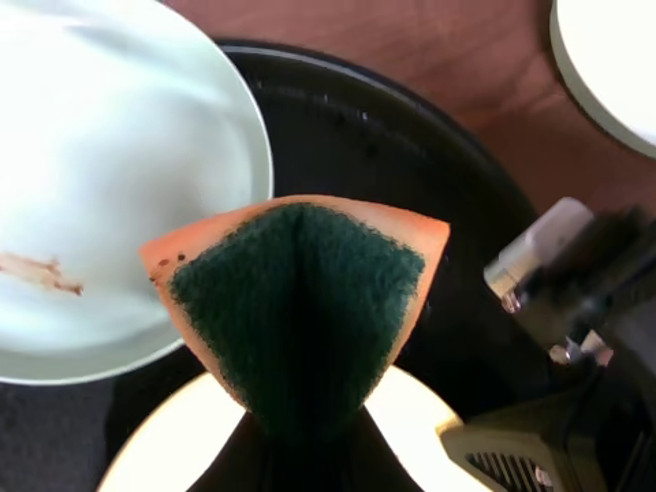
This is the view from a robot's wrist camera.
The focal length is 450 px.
From the camera's point of view, which is nearer: the folded orange sponge @ (301,308) or the surface at (14,112)?
Answer:
The folded orange sponge @ (301,308)
Which is farther out, the surface at (29,253) or the surface at (483,114)?
Answer:
The surface at (483,114)
Length of the straight line joining the surface at (29,253) and the folded orange sponge @ (301,308)?
Answer:
18.6 cm
Going by depth from the camera, is the surface at (185,159) the nearer one relative to the surface at (604,131)?
Answer:
Yes
Let me know the depth of the surface at (455,345).
Answer:
23.8 cm
distance from camera to the surface at (561,104)?
Answer:
29.5 cm
